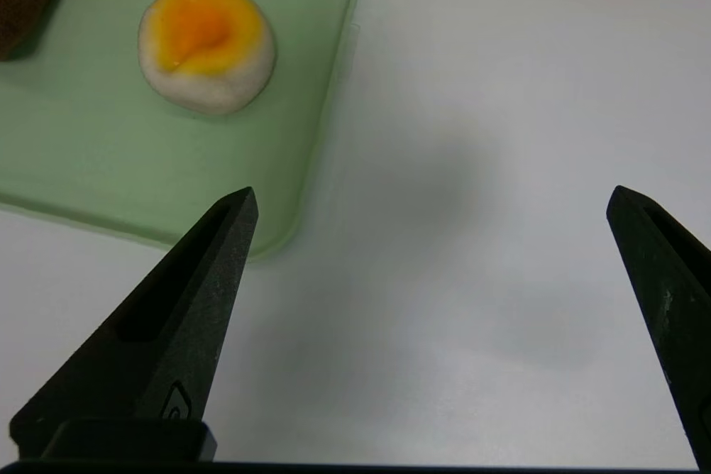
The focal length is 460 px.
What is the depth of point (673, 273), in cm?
8.8
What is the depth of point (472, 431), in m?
0.239
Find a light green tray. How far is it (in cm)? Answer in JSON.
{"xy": [64, 145], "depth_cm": 25.4}
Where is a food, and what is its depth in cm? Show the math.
Position in the image: (206, 38)
Edge pixels: (143, 15), (268, 78)
Span in pixels = sqrt((268 - 143)^2 + (78 - 15)^2) = 140 px
Real span ≈ 6.6 cm
Distance from the camera = focal length * real span / span in pixels = 460 * 6.6 / 140 = 21.7 cm
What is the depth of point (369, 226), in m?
0.248
